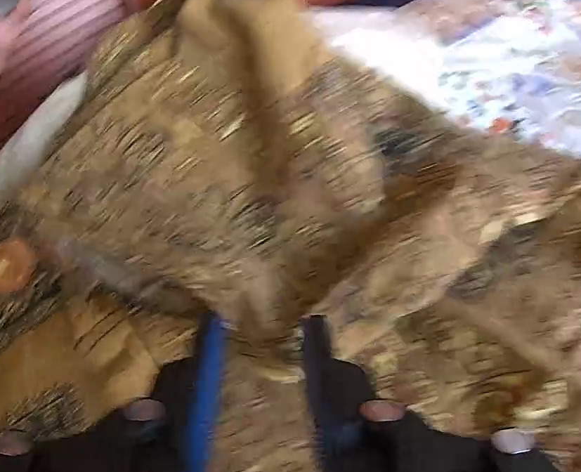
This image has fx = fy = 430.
Question: Along the viewing direction, how far away is the spot @ [8, 264]?
Answer: 177 mm

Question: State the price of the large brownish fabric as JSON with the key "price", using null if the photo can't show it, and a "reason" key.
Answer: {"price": null, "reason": "The photo doesn't show what the fabric cost."}

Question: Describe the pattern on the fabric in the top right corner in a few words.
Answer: Small multicolored pattern on white

Question: What's the distance from my viewpoint to point [489, 364]?
Answer: 120 mm

Question: Distance of the garment @ [405, 232] from the lens?
Answer: 148 mm

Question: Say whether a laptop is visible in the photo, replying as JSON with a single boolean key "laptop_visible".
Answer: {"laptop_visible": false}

